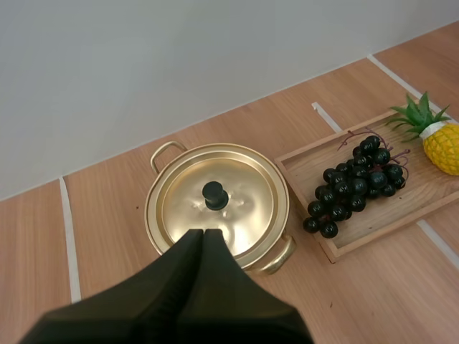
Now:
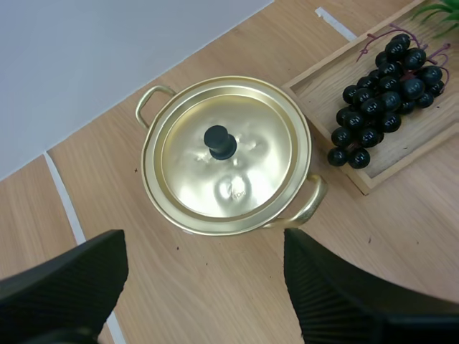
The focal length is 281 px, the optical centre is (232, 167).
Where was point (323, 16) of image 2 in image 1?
[317, 109]
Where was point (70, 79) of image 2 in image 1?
[102, 123]
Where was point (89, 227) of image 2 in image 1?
[83, 251]
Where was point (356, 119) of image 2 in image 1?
[330, 196]
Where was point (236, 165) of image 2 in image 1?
[225, 216]
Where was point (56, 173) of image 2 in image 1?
[66, 197]
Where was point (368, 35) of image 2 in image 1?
[349, 131]
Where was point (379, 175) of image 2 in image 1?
[345, 246]
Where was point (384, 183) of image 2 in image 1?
[349, 255]
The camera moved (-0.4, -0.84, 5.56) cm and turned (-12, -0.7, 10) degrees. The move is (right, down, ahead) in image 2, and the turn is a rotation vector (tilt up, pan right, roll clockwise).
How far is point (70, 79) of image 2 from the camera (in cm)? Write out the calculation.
In image 1: (102, 123)
Lens distortion: small
Corrected for the turn = (102, 123) rotated by (12, 0.7, -10) degrees = (89, 85)
Shift in x = 89 - 70 = 19 px
Pixels from centre = 89 - 232 = -143 px
Depth = (focal length · move right - pixels from centre · move ahead) / shift = (281 · (-0.4) - (-143) · 5.56) / 19 = (-112.4 - (-795.08)) / 19 = 682.68 / 19 = 35.9 cm
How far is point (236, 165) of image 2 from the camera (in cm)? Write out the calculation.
In image 1: (225, 216)
Lens distortion: small
Corrected for the turn = (225, 216) rotated by (12, 0.7, -10) degrees = (232, 157)
Shift in y = 157 - 165 = -8 px, too small to triangulate
Depth ≈ 26.6 cm
